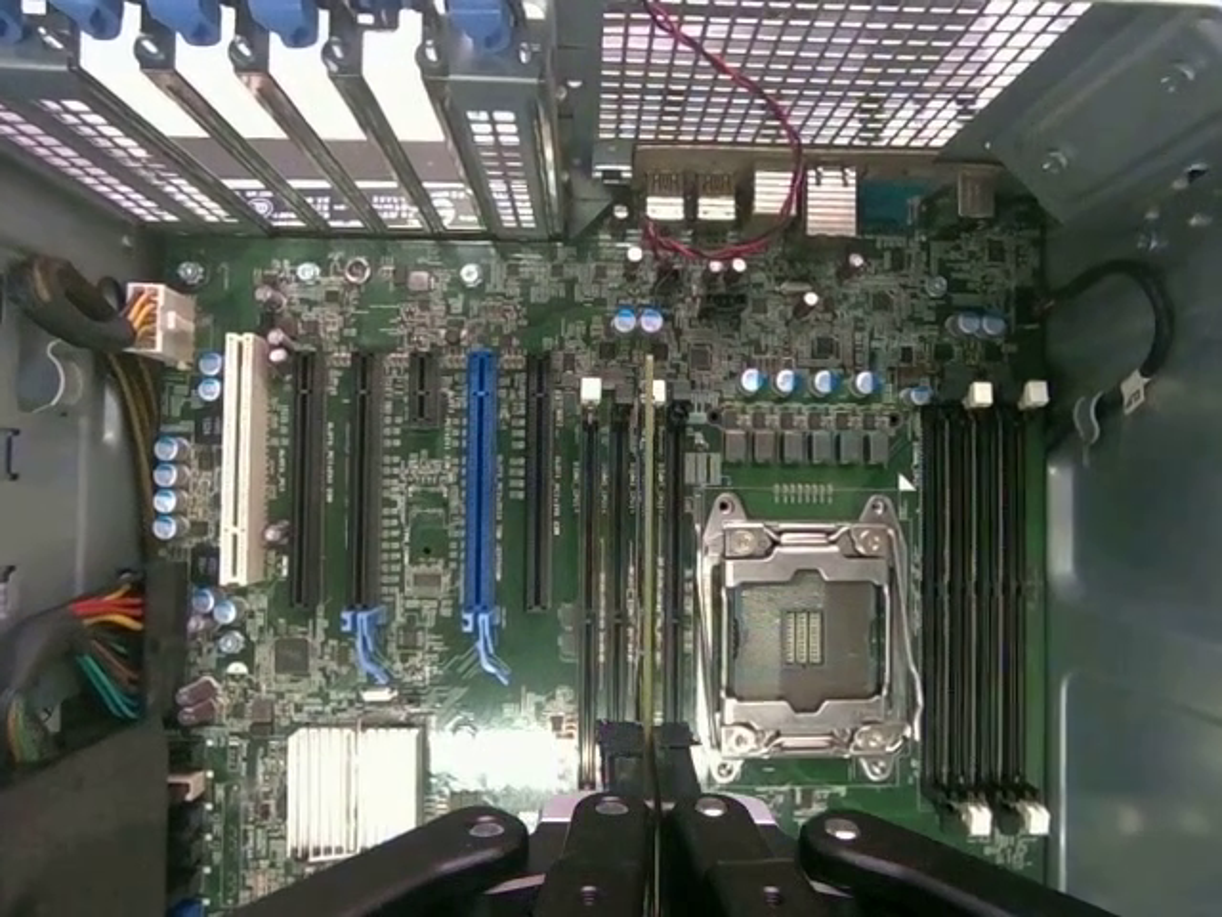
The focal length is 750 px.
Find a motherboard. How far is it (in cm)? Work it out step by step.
Location: (503, 497)
Edge pixels: (193, 573), (1040, 538)
Size in pixels = sqrt((1040 - 193)^2 + (573 - 538)^2) = 848 px
Actual size ≈ 30.6 cm
Distance = focal length * actual size / size in pixels = 750 * 30.6 / 848 = 27.1 cm
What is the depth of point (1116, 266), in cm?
23.6
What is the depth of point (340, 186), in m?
0.229
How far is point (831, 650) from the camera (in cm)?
27.0
